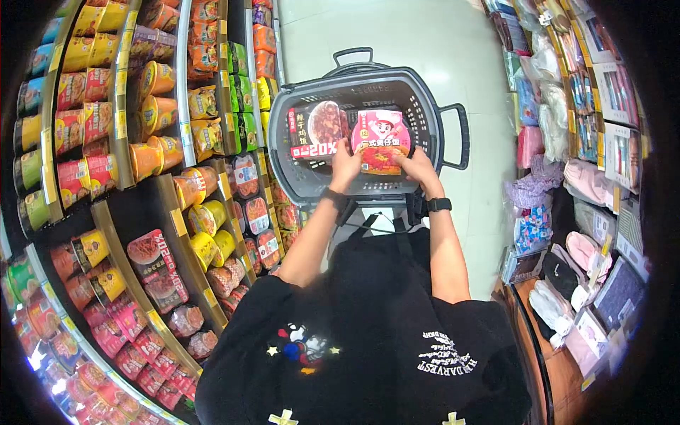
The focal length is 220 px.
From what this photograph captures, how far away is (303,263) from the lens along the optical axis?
396mm

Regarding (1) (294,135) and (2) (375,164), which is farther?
(1) (294,135)

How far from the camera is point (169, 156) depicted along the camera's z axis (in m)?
0.557

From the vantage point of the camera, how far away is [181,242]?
63.3 cm

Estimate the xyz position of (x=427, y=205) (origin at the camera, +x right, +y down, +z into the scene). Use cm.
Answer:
(20.9, -0.6, 41.0)

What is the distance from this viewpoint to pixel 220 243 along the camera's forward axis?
81.7 centimetres

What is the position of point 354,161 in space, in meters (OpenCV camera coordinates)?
(0.068, -0.107, 0.492)

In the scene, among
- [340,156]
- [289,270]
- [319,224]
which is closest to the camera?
[289,270]

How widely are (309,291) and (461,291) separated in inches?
10.74

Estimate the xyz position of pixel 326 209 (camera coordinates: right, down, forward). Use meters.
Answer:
(0.003, 0.002, 0.441)

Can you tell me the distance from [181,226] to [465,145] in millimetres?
894

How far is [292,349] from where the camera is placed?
22.2 centimetres

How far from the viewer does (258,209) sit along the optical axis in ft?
3.654

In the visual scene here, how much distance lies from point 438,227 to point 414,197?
8.6 centimetres

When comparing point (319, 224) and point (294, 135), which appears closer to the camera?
point (319, 224)

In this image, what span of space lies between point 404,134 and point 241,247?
812 mm

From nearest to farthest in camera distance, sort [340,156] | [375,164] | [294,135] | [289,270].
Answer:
1. [289,270]
2. [340,156]
3. [375,164]
4. [294,135]

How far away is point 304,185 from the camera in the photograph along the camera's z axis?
734 mm

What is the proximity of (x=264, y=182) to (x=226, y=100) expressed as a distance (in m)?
0.475

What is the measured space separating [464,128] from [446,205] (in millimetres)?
235

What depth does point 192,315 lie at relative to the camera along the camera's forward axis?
2.413ft

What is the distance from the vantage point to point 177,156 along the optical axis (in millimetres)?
597

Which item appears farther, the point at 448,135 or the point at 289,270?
the point at 448,135
